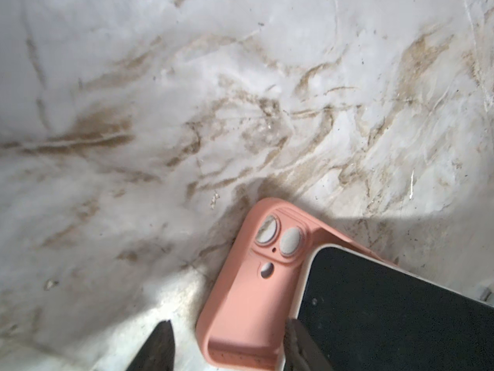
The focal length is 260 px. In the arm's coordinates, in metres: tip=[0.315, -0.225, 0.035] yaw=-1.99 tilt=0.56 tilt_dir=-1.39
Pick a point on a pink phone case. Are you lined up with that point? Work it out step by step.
Pink phone case: at (245, 311)
Spot straight below the gripper: (205, 306)
Gap right in the image: about 0.019 m
Gap up in the image: about -0.007 m
Image right, in the arm's axes = (cos(yaw), sin(yaw)) = (cos(-1.99), sin(-1.99)) = (-0.407, -0.913)
Image up, in the arm's axes = (-sin(yaw), cos(yaw)) = (0.913, -0.407)
Move = gap right * image right + gap up * image up = 0.019 * (-0.407, -0.913) + (-0.007) * (0.913, -0.407) = (-0.014, -0.014) m
Goal = tip + move = (0.315, -0.225) + (-0.014, -0.014) = (0.301, -0.239) m
Length of the move = sqrt((-0.014)^2 + (-0.014)^2) = 0.01980 m
Lined up (within 0.02 m)? 0.01980 < 0.02, so yes
